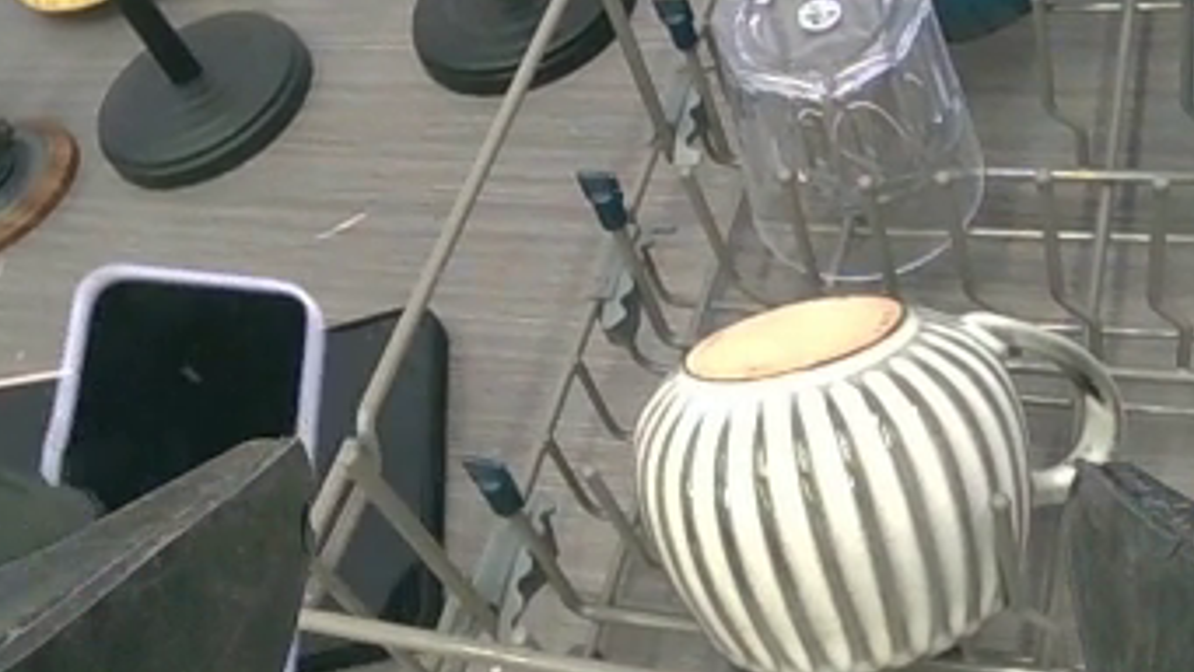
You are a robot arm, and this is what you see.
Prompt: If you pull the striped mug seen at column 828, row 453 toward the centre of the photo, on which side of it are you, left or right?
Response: left

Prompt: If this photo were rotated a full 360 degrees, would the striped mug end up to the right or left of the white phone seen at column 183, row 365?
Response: right

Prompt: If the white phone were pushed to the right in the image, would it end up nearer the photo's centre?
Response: yes

